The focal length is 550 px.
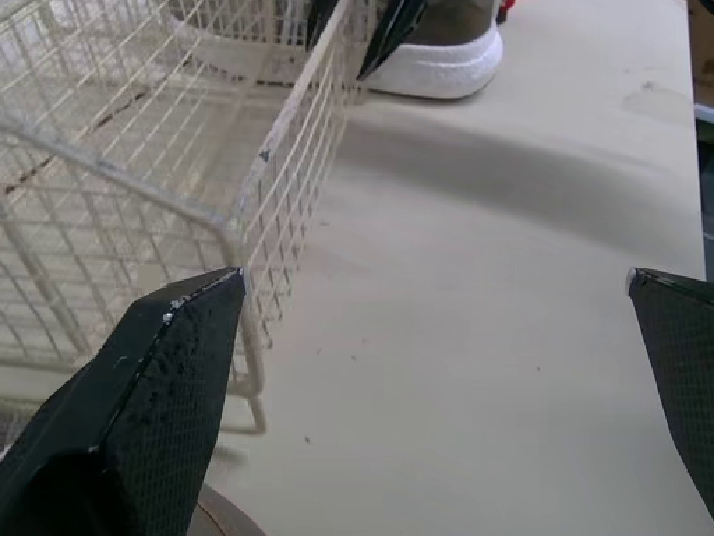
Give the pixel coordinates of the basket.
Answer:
(148, 88)

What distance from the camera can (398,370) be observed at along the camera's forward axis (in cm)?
23.8

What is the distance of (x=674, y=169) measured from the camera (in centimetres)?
34.7

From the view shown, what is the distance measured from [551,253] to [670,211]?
0.089 meters

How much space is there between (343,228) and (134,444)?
0.236 meters

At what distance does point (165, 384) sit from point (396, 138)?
0.980 feet

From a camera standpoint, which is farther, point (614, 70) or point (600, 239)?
point (614, 70)

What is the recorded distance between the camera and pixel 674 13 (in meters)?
0.539

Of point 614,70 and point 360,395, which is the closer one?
point 360,395

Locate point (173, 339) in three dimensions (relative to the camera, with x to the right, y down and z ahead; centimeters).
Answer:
(-2.3, 0.9, 7.2)

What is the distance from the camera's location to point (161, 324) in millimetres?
71

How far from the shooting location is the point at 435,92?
37.1 cm

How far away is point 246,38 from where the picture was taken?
371 mm

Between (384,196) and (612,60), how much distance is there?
280 mm

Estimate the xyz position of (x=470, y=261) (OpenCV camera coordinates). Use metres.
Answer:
(0.059, -0.004, 0.285)

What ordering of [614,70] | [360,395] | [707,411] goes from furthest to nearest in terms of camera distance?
[614,70] > [360,395] > [707,411]

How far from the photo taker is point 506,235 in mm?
301

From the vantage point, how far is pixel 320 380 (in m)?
0.232
